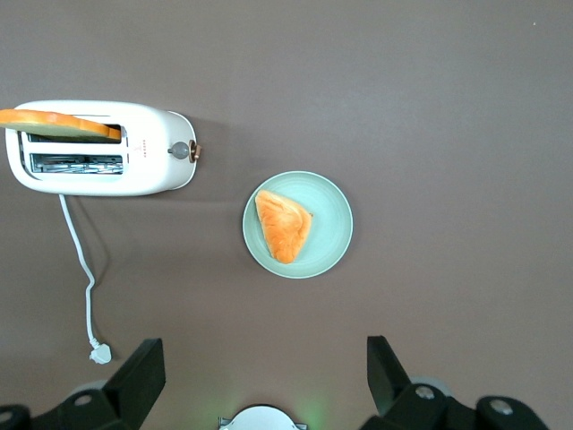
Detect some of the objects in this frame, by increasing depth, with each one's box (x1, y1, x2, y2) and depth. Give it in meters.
bread slice: [0, 109, 121, 141]; 0.394 m
white toaster: [5, 100, 201, 196]; 0.470 m
bread slice: [255, 190, 312, 264]; 0.601 m
light green plate: [243, 171, 353, 279]; 0.642 m

